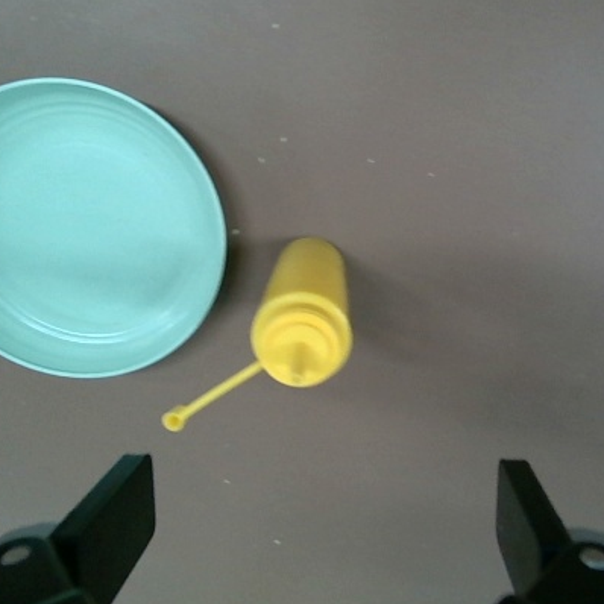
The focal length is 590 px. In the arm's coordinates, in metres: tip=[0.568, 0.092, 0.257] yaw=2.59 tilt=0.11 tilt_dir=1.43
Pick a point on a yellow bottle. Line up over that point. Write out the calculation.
Yellow bottle: at (299, 327)
Where the gripper would land: (333, 332)
Gap right in the image ≈ -0.016 m
Gap up in the image ≈ 0.004 m
Image right, in the arm's axes = (cos(yaw), sin(yaw)) = (cos(2.59), sin(2.59)) = (-0.852, 0.524)
Image up, in the arm's axes = (-sin(yaw), cos(yaw)) = (-0.524, -0.852)
Move = gap right · image right + gap up · image up = -0.016 · (-0.852, 0.524) + 0.004 · (-0.524, -0.852) = (0.012, -0.012) m
New position = tip + move = (0.568, 0.092) + (0.012, -0.012) = (0.580, 0.080) m
Length of the move = √(0.012² + (-0.012)²) = 0.017 m
Already lined up (within 0.02 m)? 0.017 < 0.02, so yes
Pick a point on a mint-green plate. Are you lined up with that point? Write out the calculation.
Mint-green plate: at (67, 220)
Where the gripper would land: (333, 332)
Gap right in the image ≈ -0.180 m
Gap up in the image ≈ 0.036 m
Image right, in the arm's axes = (cos(yaw), sin(yaw)) = (cos(2.59), sin(2.59)) = (-0.852, 0.524)
Image up, in the arm's axes = (-sin(yaw), cos(yaw)) = (-0.524, -0.852)
Move = gap right · image right + gap up · image up = -0.180 · (-0.852, 0.524) + 0.036 · (-0.524, -0.852) = (0.134, -0.125) m
New position = tip + move = (0.568, 0.092) + (0.134, -0.125) = (0.702, -0.033) m
Length of the move = √(0.134² + (-0.125)²) = 0.183 m
Lined up (within 0.02 m)? 0.183 ≥ 0.02, so no
